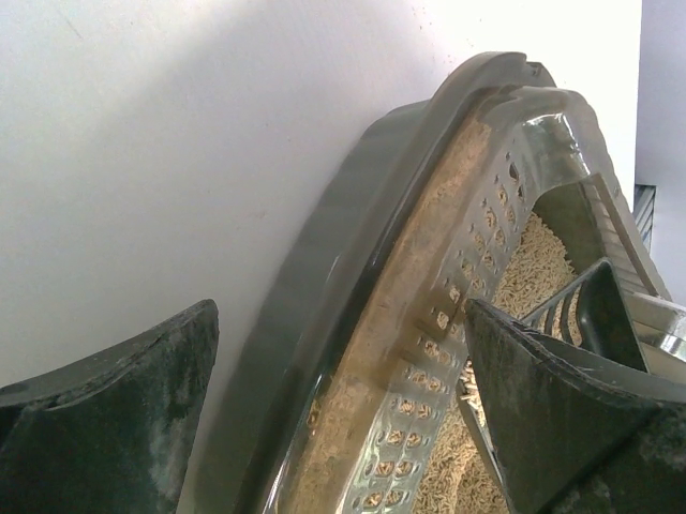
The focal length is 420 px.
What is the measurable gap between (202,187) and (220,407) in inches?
3.48

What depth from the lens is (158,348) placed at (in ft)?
0.33

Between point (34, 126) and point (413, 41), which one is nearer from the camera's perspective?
point (34, 126)

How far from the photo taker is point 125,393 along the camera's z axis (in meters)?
0.09

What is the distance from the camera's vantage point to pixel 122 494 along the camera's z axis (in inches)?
3.37

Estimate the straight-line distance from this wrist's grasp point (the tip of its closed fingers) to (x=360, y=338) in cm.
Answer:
3.7

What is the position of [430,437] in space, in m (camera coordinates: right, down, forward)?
(0.030, 0.065, 0.150)

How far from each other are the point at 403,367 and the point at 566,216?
0.672ft

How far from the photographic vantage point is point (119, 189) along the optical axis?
127mm

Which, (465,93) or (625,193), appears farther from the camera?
(625,193)

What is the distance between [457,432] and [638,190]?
55.9cm

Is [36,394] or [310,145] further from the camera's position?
[310,145]

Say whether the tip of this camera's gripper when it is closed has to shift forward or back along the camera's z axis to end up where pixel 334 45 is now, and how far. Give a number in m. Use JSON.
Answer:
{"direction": "forward", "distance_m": 0.024}

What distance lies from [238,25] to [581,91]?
0.34m

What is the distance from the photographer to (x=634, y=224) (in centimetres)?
22.7

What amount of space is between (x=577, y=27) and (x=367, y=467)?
14.89 inches

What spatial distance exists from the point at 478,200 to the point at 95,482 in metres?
0.12

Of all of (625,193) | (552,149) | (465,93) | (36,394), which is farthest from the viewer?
(625,193)

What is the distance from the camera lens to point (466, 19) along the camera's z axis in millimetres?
233

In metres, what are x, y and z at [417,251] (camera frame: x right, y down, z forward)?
(0.021, -0.002, 0.122)

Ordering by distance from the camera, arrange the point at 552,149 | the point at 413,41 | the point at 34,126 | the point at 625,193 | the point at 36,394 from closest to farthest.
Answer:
1. the point at 36,394
2. the point at 34,126
3. the point at 552,149
4. the point at 413,41
5. the point at 625,193

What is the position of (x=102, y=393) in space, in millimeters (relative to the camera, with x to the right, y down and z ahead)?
(-46, 26, 78)

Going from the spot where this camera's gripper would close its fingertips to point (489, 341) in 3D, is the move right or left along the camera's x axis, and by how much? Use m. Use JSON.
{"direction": "right", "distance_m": 0.045}

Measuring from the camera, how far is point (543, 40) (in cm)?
30.2

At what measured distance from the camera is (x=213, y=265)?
15.4 centimetres

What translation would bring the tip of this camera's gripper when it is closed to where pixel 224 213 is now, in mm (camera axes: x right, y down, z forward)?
(-43, -35, 4)

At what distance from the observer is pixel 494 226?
0.15 m
